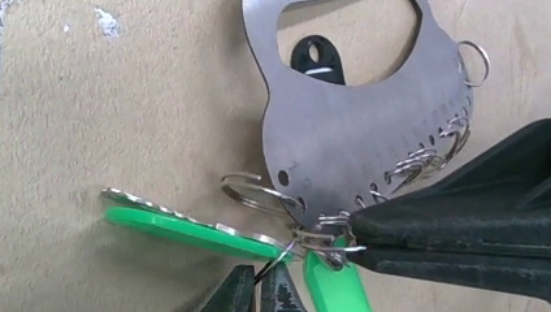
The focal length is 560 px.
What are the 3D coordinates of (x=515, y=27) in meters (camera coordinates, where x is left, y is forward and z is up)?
(-0.130, 0.300, 0.069)

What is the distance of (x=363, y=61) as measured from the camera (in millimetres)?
208

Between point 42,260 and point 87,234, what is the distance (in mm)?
12

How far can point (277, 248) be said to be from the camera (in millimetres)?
150

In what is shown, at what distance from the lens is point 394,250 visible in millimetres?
127

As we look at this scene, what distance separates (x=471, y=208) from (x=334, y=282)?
6.0 centimetres

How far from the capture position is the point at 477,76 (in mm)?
268

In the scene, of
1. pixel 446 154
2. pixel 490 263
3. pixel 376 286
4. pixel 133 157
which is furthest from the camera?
pixel 446 154

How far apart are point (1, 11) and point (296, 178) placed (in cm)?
8.6

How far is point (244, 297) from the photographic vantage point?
0.375ft

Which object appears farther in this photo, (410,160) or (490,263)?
(410,160)

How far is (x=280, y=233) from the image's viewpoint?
0.562ft

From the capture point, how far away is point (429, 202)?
0.136m

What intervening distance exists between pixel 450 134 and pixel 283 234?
93mm

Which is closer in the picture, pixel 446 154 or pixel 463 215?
pixel 463 215

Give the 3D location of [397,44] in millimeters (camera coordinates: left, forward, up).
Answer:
(-49, 223, 44)

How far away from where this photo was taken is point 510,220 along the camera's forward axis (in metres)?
0.118

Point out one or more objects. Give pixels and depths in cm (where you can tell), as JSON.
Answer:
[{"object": "keys", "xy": [179, 230], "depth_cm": 13.5}, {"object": "keyring", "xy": [355, 137]}]
